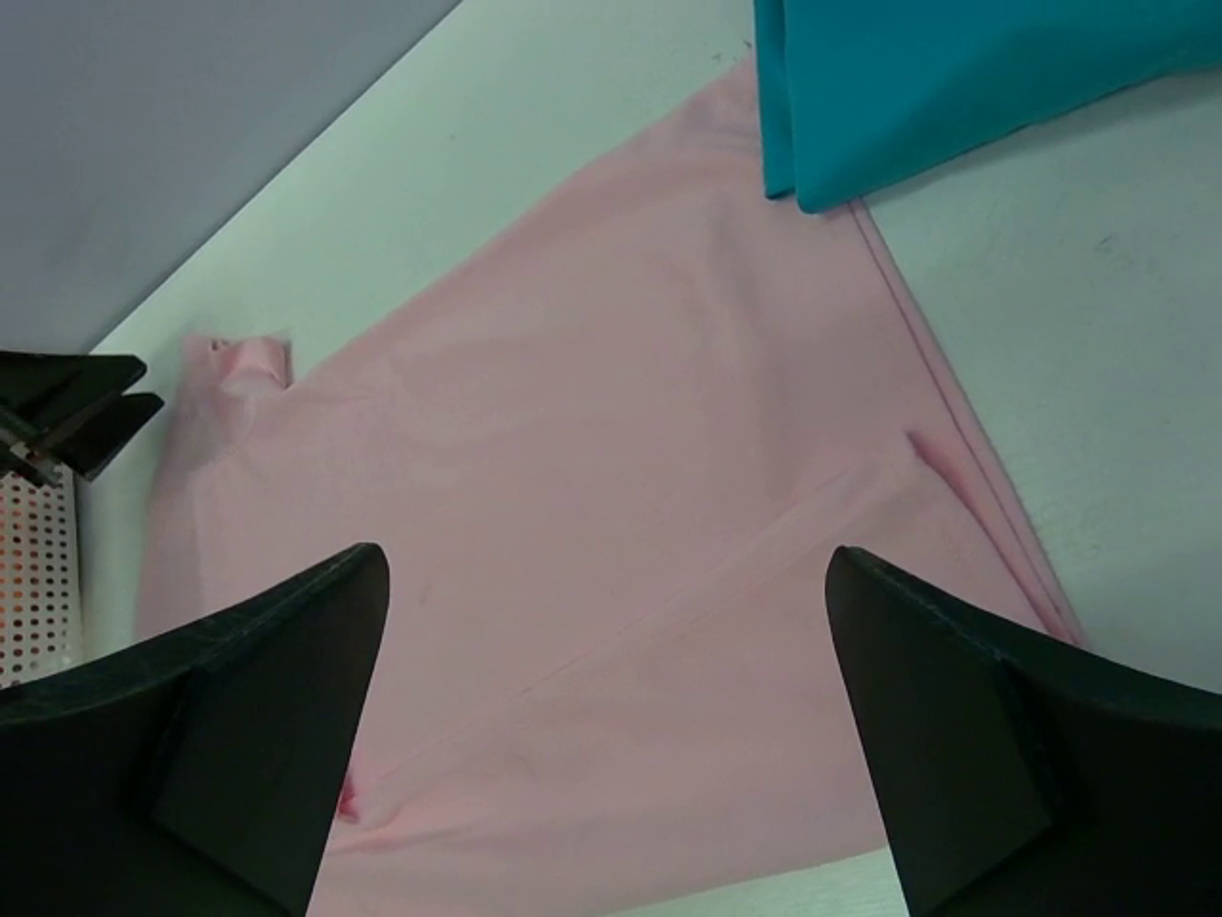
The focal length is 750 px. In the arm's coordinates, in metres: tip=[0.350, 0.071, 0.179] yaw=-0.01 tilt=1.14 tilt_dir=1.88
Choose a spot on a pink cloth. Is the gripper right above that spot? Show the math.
Pink cloth: pixel (608, 449)
Where the gripper would land: (854, 567)
Error right in the image: about -0.116 m
Error up in the image: about 0.058 m
Image right, in the arm's axes = (cos(yaw), sin(yaw)) = (cos(-0.01), sin(-0.01)) = (1.000, -0.010)
Image up, in the arm's axes = (-sin(yaw), cos(yaw)) = (0.010, 1.000)
Move = error right * image right + error up * image up = -0.116 * (1.000, -0.010) + 0.058 * (0.010, 1.000) = (-0.115, 0.059) m
Goal = tip + move = (0.350, 0.071) + (-0.115, 0.059) = (0.235, 0.130) m
Length of the move = sqrt((-0.115)^2 + 0.059^2) = 0.129 m
Lined up (within 0.02 m)? 0.129 >= 0.02, so no
